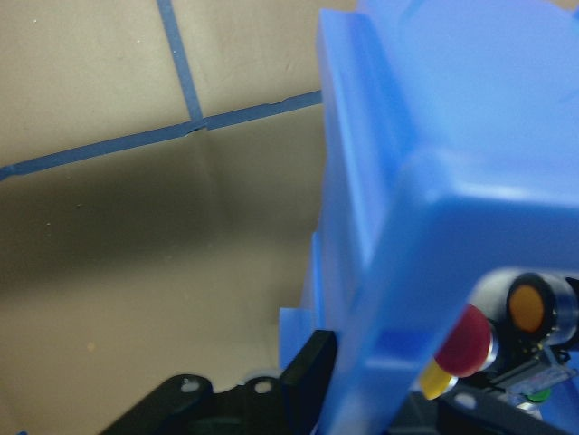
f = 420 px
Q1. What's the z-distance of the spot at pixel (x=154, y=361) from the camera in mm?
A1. 381 mm.

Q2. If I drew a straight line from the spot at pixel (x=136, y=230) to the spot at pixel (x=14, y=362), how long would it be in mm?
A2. 169 mm.

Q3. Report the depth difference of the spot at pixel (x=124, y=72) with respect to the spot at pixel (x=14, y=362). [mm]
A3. -54 mm.

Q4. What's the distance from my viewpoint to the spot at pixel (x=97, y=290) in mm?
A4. 362 mm.

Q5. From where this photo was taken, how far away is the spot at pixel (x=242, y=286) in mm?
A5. 367 mm.

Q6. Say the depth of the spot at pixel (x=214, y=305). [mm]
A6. 370 mm.

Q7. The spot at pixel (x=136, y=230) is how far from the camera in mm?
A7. 351 mm.

